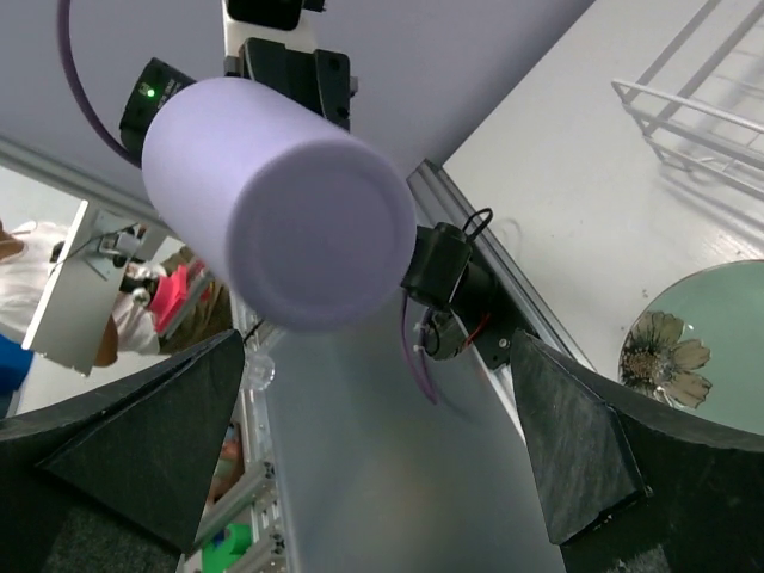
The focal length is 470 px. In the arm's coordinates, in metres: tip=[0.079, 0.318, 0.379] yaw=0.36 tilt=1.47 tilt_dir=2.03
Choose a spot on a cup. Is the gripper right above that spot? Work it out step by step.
Cup: at (287, 203)
Spot straight below the gripper: (713, 480)
Error right in the image ≈ 0.011 m, ignoring height (the point only appears left of the landing spot because of the viewpoint)
Error up in the image ≈ 0.024 m
Image right, in the arm's axes = (cos(yaw), sin(yaw)) = (cos(0.36), sin(0.36)) = (0.936, 0.352)
Image up, in the arm's axes = (-sin(yaw), cos(yaw)) = (-0.352, 0.936)
Move = error right × image right + error up × image up = 0.011 × (0.936, 0.352) + 0.024 × (-0.352, 0.936) = (0.002, 0.026) m
New position = tip + move = (0.079, 0.318) + (0.002, 0.026) = (0.081, 0.344) m
Distance to move = √(0.002² + 0.026²) = 0.026 m
Lined up (within 0.02 m)? 0.026 ≥ 0.02, so no
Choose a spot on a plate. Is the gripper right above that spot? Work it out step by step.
Plate: at (698, 334)
Spot straight below the gripper: (713, 480)
Error right in the image ≈ 0.028 m, ignoring height (the point only appears left of the landing spot because of the viewpoint)
Error up in the image ≈ 0.114 m
Image right, in the arm's axes = (cos(yaw), sin(yaw)) = (cos(0.36), sin(0.36)) = (0.936, 0.352)
Image up, in the arm's axes = (-sin(yaw), cos(yaw)) = (-0.352, 0.936)
Move = error right × image right + error up × image up = 0.028 × (0.936, 0.352) + 0.114 × (-0.352, 0.936) = (-0.014, 0.117) m
New position = tip + move = (0.079, 0.318) + (-0.014, 0.117) = (0.065, 0.435) m
Distance to move = √((-0.014)² + 0.117²) = 0.118 m
Lined up (within 0.02 m)? 0.118 ≥ 0.02, so no
